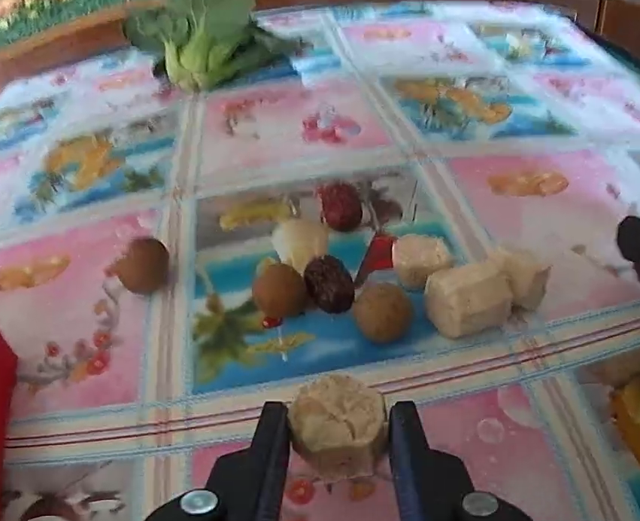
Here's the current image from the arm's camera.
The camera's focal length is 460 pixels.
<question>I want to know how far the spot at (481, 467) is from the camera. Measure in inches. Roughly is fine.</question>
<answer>5</answer>
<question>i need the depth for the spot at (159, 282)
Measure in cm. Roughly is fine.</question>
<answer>20</answer>
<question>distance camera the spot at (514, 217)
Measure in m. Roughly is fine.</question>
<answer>0.22</answer>
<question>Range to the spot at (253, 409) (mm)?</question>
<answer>156</answer>
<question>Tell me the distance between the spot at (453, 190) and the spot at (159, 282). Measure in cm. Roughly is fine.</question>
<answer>16</answer>
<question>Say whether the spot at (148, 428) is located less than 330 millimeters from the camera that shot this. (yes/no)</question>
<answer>yes</answer>
